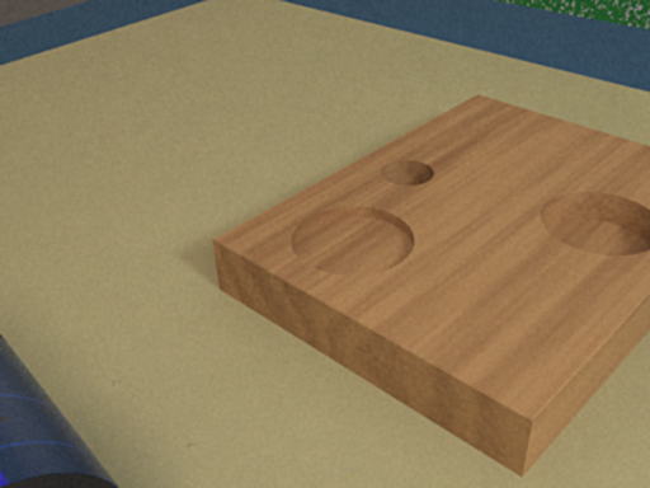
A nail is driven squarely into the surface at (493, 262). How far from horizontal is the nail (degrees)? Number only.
90

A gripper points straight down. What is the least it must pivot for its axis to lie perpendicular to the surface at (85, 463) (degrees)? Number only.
55

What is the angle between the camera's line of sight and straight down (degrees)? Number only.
56

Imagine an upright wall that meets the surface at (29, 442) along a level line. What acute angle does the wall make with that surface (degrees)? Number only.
59

